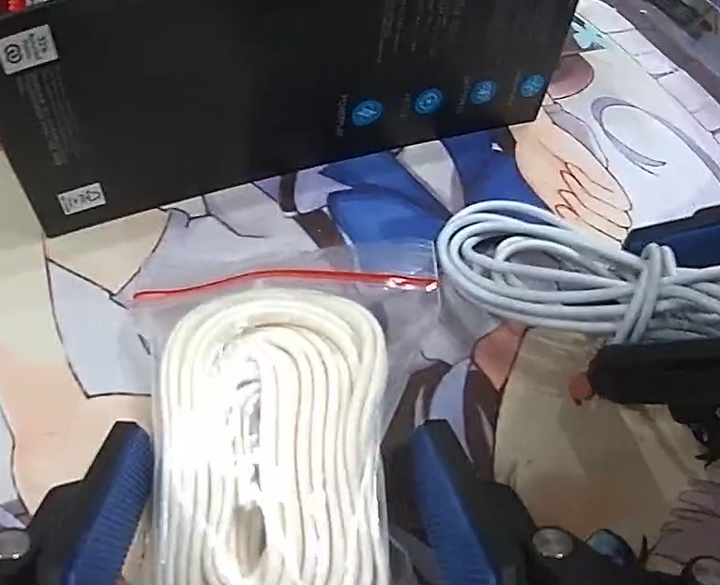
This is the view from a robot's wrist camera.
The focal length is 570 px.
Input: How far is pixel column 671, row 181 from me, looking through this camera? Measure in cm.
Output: 20 centimeters
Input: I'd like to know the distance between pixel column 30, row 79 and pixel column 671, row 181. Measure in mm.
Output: 215 millimeters
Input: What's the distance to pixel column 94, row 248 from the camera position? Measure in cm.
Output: 15 centimeters
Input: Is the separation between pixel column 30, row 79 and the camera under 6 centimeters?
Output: no
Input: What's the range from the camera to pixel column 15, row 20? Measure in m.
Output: 0.09 meters
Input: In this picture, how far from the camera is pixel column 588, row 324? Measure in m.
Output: 0.13 meters
